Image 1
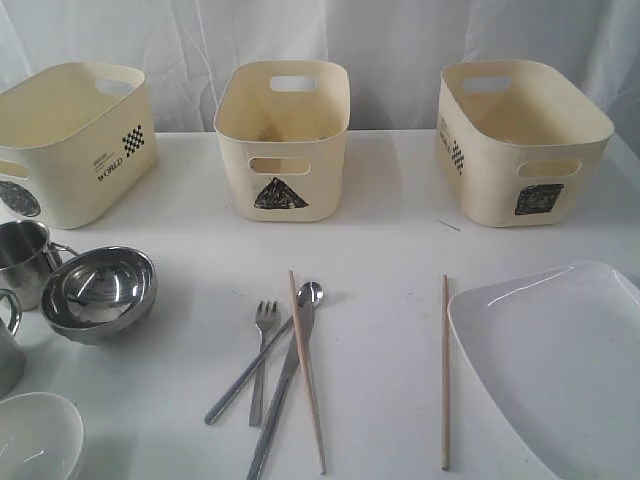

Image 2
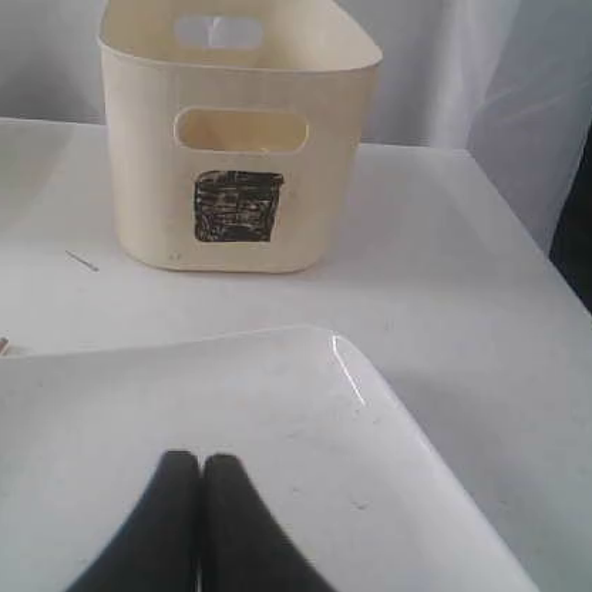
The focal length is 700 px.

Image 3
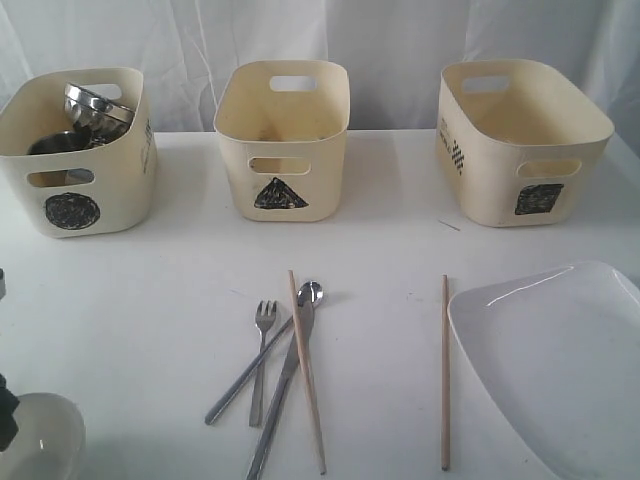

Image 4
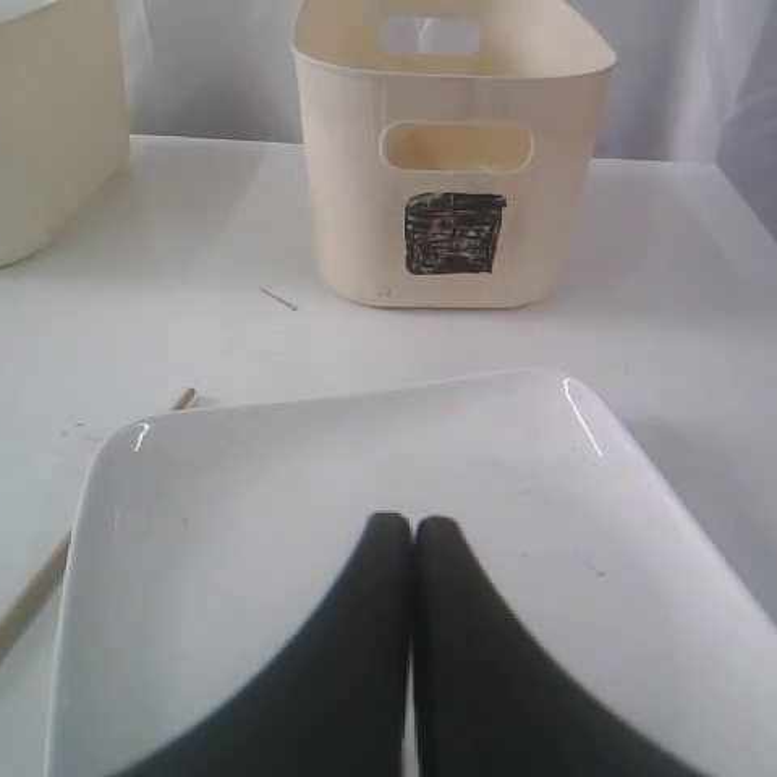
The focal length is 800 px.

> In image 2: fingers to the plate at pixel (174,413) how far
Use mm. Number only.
258
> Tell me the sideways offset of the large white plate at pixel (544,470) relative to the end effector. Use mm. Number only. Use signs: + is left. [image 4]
-67
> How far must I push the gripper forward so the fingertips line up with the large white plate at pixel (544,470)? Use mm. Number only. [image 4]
235
